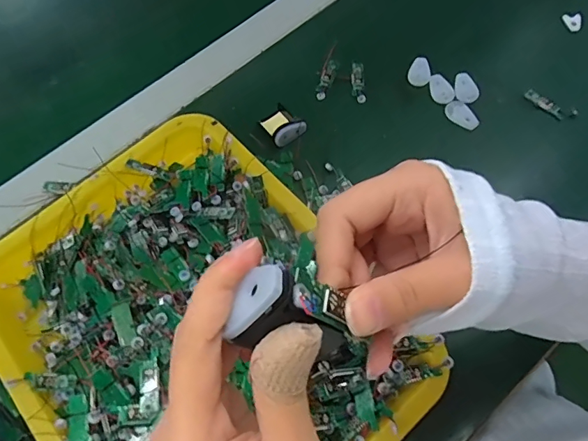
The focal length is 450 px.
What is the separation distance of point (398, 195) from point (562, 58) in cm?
45.3

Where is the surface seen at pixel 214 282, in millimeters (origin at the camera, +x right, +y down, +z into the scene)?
(-26, 21, 148)

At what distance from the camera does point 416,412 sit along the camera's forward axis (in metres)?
0.306

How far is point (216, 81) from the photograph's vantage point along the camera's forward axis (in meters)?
0.482

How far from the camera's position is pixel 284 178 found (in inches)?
16.72

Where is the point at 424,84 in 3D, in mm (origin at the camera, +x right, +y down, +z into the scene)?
(135, -141, 464)

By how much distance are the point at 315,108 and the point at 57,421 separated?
1.147ft

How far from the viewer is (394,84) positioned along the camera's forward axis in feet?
1.542

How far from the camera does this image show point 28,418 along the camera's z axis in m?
0.325

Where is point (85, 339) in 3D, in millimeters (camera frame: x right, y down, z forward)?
(-160, 91, 346)

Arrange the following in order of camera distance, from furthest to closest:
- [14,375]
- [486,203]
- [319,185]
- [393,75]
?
[393,75], [319,185], [14,375], [486,203]

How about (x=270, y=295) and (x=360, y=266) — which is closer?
(x=270, y=295)

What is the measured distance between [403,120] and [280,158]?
130mm

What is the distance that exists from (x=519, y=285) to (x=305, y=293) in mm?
79

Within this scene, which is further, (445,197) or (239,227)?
(239,227)

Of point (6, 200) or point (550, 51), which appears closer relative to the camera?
point (6, 200)

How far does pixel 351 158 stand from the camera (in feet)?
1.417

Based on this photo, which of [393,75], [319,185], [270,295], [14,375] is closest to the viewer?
[270,295]

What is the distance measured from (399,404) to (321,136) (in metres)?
0.254

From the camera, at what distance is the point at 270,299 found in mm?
142

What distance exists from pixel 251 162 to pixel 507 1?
0.365 metres

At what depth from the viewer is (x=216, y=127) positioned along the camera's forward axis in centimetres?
42.3

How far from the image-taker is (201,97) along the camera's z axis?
47.5 cm
